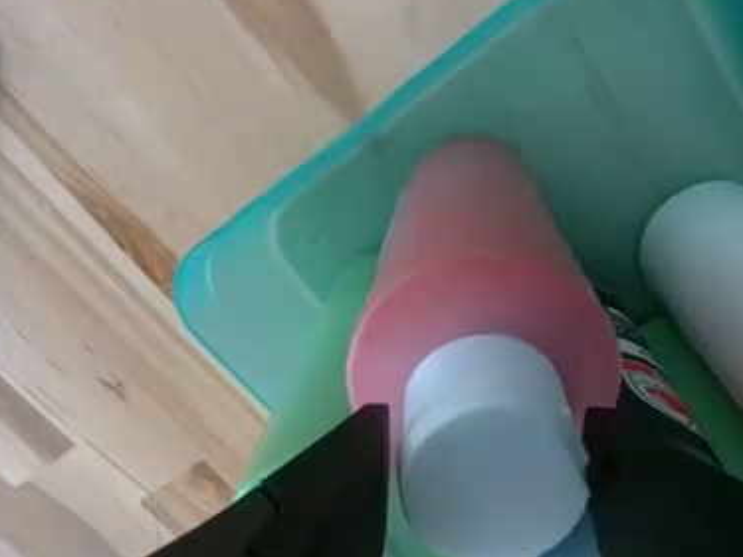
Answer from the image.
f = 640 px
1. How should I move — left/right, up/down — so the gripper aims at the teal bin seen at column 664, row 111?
Right: 71mm / up: 53mm
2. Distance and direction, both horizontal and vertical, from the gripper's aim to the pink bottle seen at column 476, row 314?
Left: 2mm / up: 22mm
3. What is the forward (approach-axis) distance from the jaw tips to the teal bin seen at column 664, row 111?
140mm
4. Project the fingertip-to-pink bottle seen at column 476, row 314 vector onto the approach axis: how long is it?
5mm
